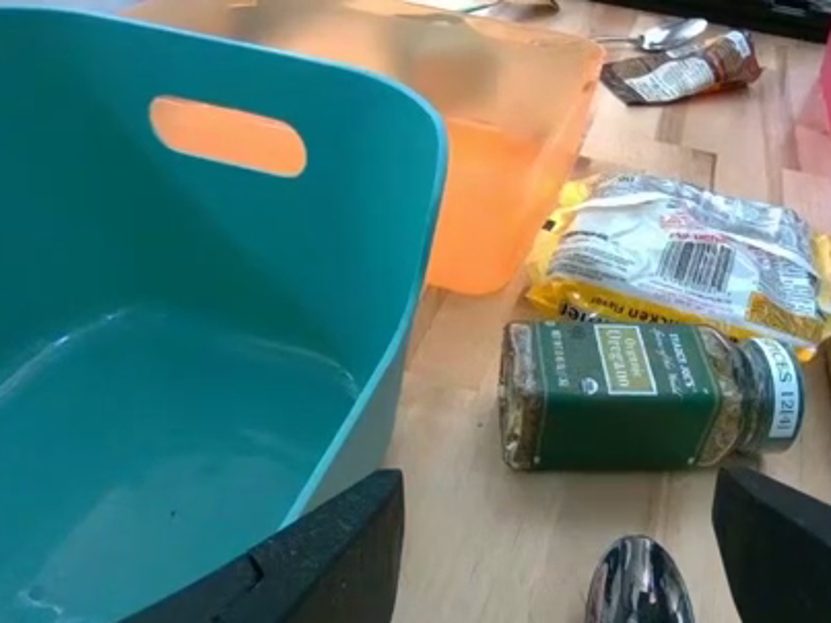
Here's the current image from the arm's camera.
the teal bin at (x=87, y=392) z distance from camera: 25.8 cm.
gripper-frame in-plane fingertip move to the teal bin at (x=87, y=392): Left: 17.3 cm / down: 3.9 cm.
